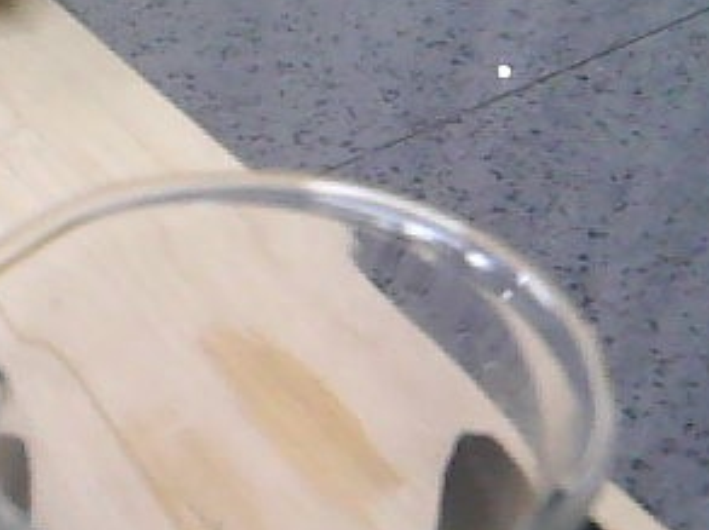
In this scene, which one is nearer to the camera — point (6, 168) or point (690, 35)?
point (6, 168)

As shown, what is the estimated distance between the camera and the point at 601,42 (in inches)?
15.42

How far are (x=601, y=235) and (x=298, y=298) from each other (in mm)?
210

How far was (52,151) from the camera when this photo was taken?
0.904ft

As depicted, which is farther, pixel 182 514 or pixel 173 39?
pixel 173 39

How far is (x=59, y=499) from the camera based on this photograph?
10.3 cm

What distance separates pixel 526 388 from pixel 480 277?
0.015 m

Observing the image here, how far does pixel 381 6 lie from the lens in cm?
38.8

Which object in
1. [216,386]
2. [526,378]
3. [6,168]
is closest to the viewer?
[526,378]

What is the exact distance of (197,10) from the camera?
36.9 cm

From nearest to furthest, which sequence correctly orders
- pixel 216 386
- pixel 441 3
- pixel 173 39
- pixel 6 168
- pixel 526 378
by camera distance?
pixel 526 378 < pixel 216 386 < pixel 6 168 < pixel 173 39 < pixel 441 3

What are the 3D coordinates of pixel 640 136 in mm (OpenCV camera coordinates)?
(83, -38, 353)

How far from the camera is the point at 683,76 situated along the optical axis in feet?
1.259

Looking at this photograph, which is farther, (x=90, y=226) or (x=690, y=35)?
(x=690, y=35)

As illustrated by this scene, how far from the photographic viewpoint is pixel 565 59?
380 mm

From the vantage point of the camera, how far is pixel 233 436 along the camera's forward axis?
113 millimetres

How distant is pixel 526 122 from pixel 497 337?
25.6 centimetres

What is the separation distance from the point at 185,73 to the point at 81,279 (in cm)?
24.0

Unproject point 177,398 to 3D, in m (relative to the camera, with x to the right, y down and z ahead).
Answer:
(-0.017, 0.013, 0.114)

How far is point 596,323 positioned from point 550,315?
0.644 ft

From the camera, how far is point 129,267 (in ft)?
0.366

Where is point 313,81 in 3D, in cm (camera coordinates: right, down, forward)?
(-1.2, -5.4, 34.8)

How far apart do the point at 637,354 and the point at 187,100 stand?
0.456 ft
